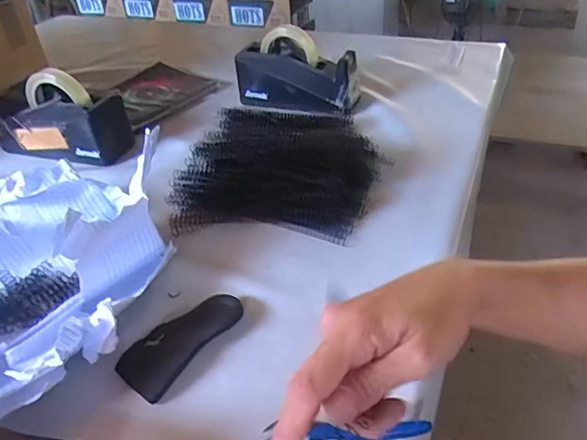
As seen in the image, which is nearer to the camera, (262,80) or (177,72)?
(262,80)

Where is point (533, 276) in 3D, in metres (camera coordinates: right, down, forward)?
(0.147, 0.034, 0.300)

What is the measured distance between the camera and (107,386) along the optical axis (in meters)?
0.432

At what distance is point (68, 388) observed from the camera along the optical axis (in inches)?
16.99

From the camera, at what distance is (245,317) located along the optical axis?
0.479m

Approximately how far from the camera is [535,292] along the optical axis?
0.293m

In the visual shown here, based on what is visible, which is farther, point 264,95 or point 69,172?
point 264,95

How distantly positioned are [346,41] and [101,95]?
565 millimetres

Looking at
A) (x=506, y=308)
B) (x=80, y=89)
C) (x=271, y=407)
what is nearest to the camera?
(x=506, y=308)

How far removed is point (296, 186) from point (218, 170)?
115 millimetres

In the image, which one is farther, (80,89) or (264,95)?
(264,95)

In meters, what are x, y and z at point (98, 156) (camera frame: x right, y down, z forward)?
(-0.283, -0.092, 0.721)

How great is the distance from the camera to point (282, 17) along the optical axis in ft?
5.712

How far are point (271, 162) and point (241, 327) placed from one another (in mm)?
231

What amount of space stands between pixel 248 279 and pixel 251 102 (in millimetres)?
426

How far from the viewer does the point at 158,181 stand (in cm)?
62.8

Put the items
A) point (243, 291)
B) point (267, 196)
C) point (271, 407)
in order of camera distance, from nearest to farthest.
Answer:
point (271, 407)
point (243, 291)
point (267, 196)

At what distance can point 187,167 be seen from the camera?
63.9cm

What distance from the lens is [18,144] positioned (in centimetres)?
75.3

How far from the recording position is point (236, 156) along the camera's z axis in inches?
25.19

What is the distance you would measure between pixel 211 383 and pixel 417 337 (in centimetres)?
24.5

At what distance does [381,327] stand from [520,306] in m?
0.111

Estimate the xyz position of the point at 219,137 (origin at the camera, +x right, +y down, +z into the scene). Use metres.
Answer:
(-0.101, -0.112, 0.669)
